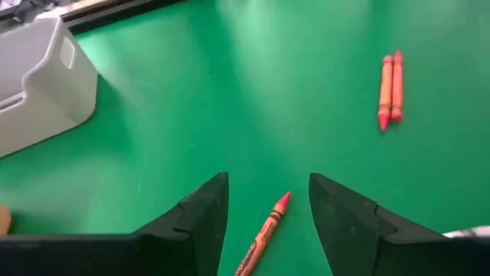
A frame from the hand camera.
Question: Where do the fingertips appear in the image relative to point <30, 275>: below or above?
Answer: above

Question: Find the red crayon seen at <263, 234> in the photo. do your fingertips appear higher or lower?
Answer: higher

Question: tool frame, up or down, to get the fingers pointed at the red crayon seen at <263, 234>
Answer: down

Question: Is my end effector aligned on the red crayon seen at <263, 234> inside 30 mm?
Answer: nope

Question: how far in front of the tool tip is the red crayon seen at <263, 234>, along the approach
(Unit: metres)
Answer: 0.048 m

